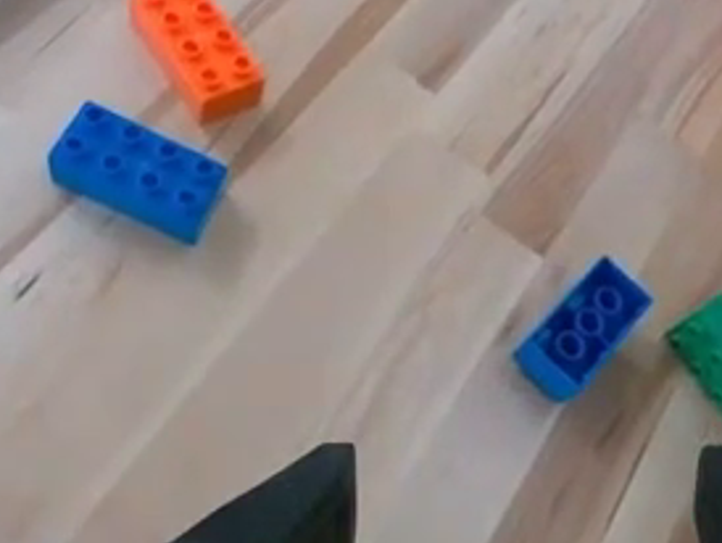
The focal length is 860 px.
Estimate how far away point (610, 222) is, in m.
0.43
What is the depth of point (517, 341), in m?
0.39
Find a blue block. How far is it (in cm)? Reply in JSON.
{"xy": [122, 164], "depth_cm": 34.4}
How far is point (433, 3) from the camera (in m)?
0.45
